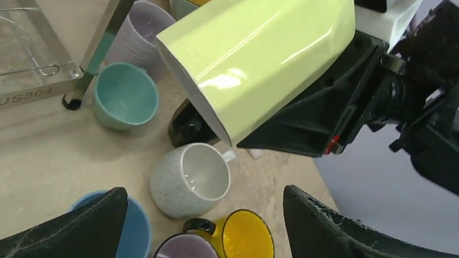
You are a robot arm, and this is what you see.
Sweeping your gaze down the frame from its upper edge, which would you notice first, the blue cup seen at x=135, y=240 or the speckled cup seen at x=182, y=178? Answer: the speckled cup
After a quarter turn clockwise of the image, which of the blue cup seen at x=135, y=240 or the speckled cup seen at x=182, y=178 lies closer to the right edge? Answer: the speckled cup
